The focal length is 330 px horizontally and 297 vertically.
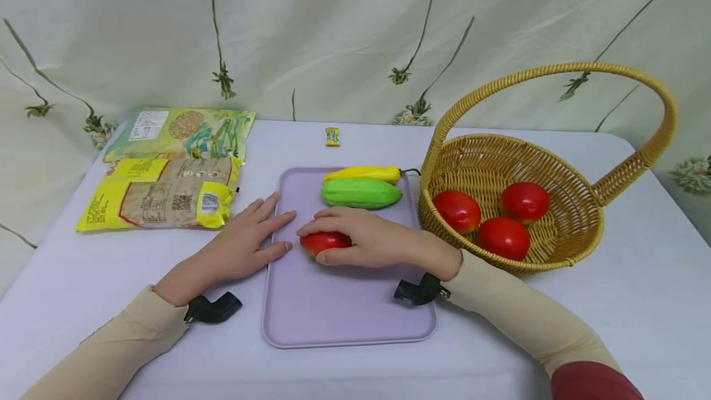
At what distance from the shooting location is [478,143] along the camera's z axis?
1.785ft

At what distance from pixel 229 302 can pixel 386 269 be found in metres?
0.204

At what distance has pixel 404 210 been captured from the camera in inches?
20.71

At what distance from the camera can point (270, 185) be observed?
0.542m

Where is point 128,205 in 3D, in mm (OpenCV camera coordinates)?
(-317, 8, 467)

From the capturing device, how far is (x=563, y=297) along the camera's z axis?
47.7 cm

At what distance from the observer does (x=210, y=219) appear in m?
0.472

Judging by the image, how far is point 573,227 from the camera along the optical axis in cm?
48.3

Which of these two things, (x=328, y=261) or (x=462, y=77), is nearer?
(x=328, y=261)

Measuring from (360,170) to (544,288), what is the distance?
1.100 feet

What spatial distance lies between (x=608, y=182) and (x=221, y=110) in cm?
63.2

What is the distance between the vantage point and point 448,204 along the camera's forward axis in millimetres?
476

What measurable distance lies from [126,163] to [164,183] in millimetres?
81

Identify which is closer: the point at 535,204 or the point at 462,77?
the point at 535,204

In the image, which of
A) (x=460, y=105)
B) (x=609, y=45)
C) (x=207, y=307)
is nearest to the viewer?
(x=460, y=105)

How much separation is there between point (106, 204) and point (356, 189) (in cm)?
35.0

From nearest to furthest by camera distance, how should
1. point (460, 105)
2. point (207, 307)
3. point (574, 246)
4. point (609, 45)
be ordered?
point (460, 105) → point (207, 307) → point (574, 246) → point (609, 45)

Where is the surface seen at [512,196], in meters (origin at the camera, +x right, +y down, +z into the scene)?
(0.236, -0.006, 0.493)

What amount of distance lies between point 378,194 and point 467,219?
13.4 cm

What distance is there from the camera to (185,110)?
1.991 ft

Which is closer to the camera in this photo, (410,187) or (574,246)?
(574,246)

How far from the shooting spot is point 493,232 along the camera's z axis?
17.85 inches

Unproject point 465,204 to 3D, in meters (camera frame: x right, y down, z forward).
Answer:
(0.159, 0.007, 0.472)
